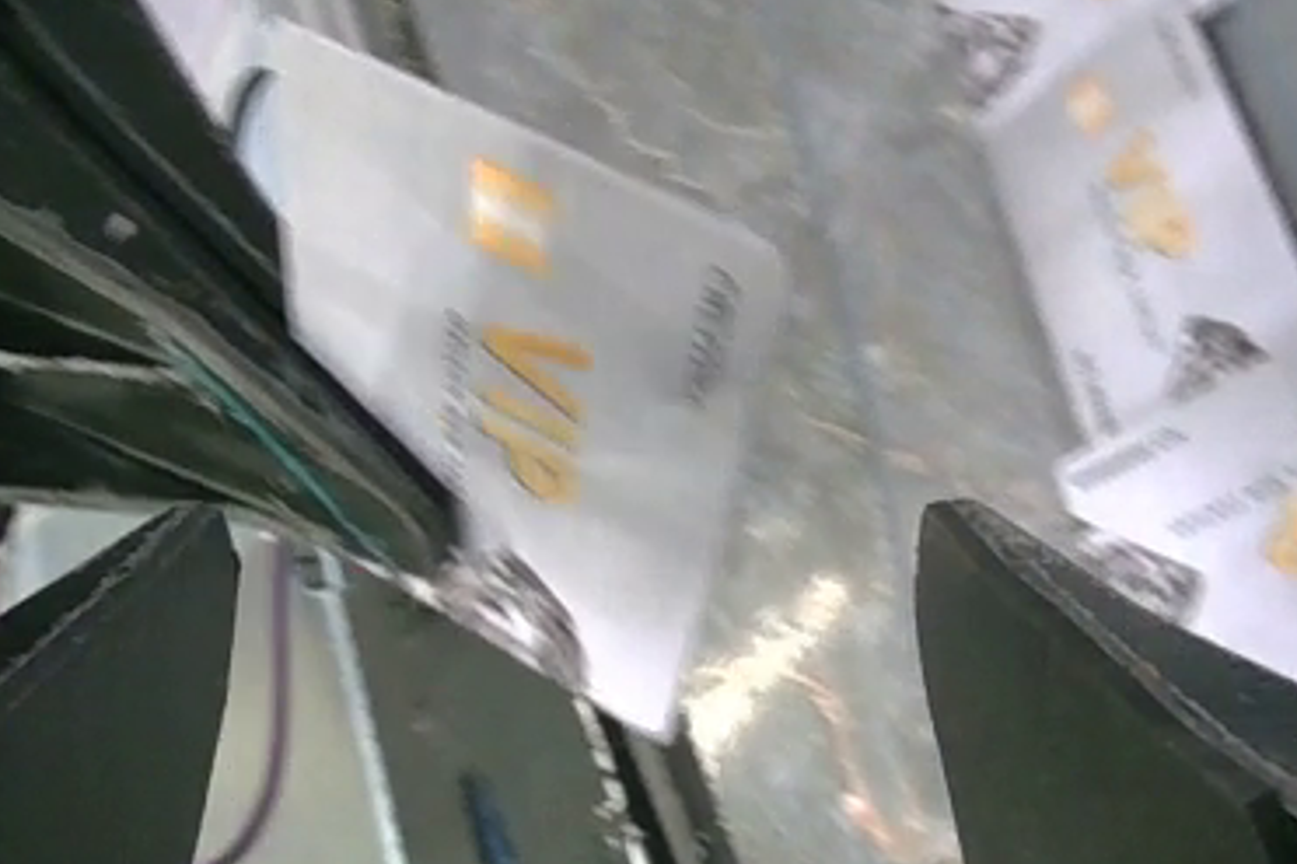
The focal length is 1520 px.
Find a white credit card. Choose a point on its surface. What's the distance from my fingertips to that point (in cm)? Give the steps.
Where the fingertips would meet: pixel (575, 530), depth ≈ 14.9 cm
White credit card: pixel (1134, 190), depth ≈ 30.6 cm
Ahead = object depth − fingertip depth = 30.6 − 14.9 = 15.7 cm
Right of the fingertips ≈ 11.2 cm
Down from the fingertips ≈ -5.1 cm
Straight-line distance = √(ahead² + right² + down²) = √(15.7² + 11.2² + (-5.1)²) = 19.9 cm
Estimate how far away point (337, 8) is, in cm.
67.6
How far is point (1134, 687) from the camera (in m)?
0.095
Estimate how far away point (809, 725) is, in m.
0.365
